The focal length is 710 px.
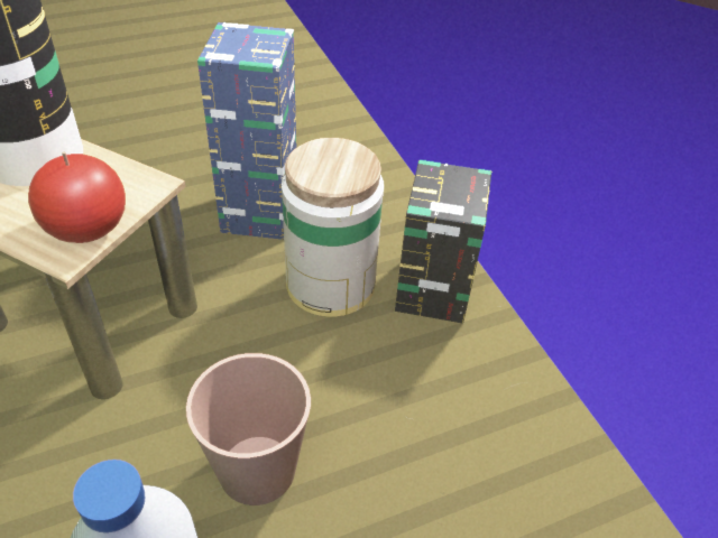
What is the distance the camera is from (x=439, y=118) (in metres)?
2.56

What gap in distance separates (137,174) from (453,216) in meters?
0.25

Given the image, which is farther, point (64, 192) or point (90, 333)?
point (90, 333)

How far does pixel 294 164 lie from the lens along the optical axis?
579mm

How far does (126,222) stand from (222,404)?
0.15m

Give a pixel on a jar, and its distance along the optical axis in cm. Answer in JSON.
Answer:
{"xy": [331, 225], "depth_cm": 57.2}

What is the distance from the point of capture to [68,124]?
1.785 feet

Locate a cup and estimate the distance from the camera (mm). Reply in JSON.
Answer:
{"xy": [250, 421], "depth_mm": 552}

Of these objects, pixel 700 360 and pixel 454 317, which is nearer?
pixel 454 317

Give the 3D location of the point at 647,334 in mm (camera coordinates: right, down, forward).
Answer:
(766, 174, 1886)

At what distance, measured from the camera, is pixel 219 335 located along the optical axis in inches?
25.17

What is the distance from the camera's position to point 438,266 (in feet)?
2.02

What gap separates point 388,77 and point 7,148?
2339mm

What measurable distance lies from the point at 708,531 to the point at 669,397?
1.117 feet

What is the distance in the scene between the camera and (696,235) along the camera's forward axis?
2169mm

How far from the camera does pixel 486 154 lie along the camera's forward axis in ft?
7.93

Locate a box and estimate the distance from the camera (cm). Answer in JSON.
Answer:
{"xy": [442, 240], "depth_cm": 59.3}

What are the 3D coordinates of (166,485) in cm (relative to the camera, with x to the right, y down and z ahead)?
(-14.5, 16.4, 53.7)

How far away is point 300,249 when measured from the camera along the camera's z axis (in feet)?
1.98
